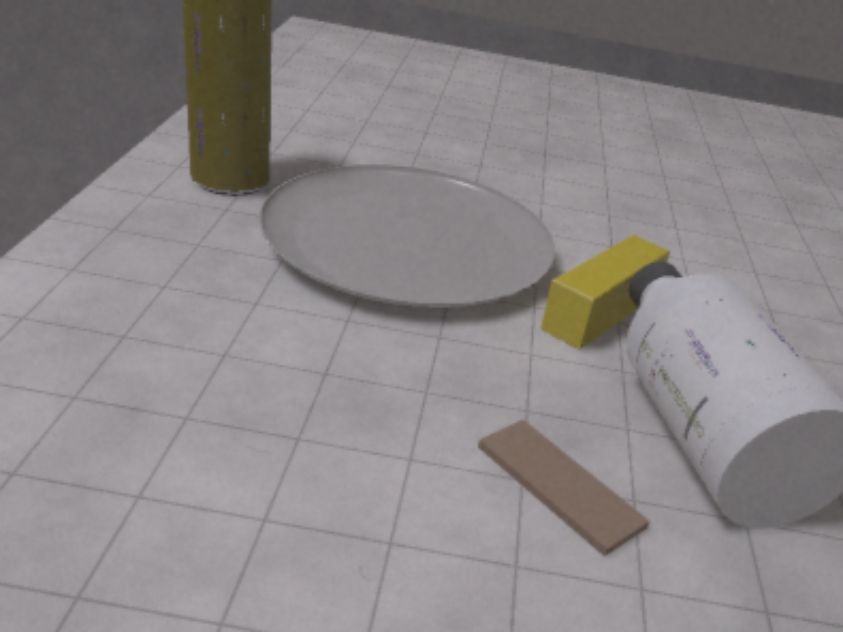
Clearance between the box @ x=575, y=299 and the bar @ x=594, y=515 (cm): 8.3
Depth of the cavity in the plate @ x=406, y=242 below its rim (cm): 1.1
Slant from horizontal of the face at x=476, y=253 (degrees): 0
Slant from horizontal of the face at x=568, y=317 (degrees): 90
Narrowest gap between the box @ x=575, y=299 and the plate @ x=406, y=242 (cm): 2.1
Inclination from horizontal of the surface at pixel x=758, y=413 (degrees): 41
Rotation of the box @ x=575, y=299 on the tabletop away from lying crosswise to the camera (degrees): 49
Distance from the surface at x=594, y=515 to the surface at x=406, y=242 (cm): 25.0
